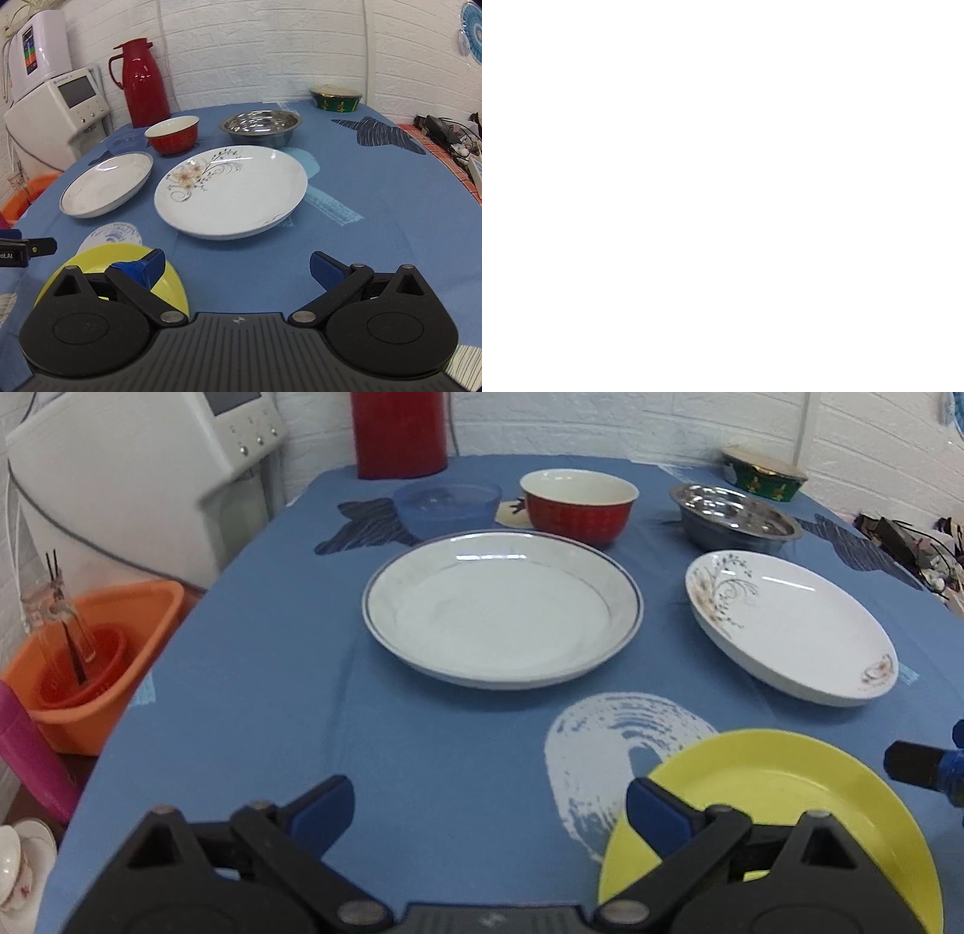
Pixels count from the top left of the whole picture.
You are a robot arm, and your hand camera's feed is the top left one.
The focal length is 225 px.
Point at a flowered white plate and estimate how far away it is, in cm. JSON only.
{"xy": [230, 188], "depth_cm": 28.8}
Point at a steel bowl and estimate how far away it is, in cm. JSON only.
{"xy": [260, 126], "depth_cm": 41.3}
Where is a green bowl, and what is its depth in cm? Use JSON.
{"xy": [337, 99], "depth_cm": 51.7}
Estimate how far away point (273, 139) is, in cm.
34.0
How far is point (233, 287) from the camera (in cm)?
17.9
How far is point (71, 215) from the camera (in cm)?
24.6
